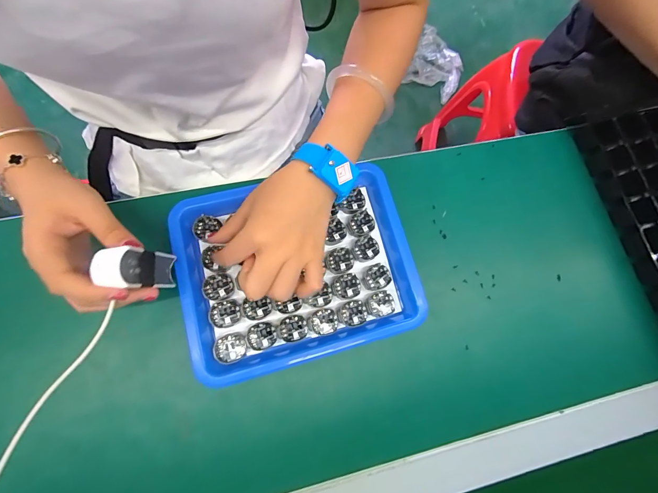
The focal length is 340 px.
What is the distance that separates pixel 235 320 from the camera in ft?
1.045

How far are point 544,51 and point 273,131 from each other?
0.573 metres

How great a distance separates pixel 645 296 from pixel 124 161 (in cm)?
58.6

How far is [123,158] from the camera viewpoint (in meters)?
0.364

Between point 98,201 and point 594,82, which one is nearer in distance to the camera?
point 98,201

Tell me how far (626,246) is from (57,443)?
59.8cm

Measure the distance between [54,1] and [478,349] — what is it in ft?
1.348

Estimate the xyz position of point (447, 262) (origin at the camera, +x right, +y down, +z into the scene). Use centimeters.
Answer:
(12.8, 1.7, 36.5)

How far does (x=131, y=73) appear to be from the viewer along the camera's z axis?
0.702 ft

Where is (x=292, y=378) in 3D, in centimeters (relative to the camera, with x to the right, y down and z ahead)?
(-3.5, 12.6, 32.6)

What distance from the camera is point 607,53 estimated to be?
0.481m

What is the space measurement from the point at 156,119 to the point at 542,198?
0.415m

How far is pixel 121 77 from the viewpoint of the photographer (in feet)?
0.710

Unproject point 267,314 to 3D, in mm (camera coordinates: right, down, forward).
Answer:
(-59, 64, 323)

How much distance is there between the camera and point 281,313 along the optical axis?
1.063 ft

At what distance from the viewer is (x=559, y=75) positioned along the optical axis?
0.544m

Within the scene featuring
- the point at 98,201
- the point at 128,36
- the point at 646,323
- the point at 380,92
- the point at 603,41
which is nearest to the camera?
the point at 128,36

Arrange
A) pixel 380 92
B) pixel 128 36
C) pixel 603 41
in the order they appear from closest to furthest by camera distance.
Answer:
pixel 128 36 → pixel 380 92 → pixel 603 41

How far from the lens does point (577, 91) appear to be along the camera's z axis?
52.6 centimetres

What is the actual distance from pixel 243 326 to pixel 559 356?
1.061 feet

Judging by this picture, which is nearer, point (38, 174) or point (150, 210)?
point (38, 174)

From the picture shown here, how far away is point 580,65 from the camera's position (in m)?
0.524

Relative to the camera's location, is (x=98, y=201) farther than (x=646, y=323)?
No
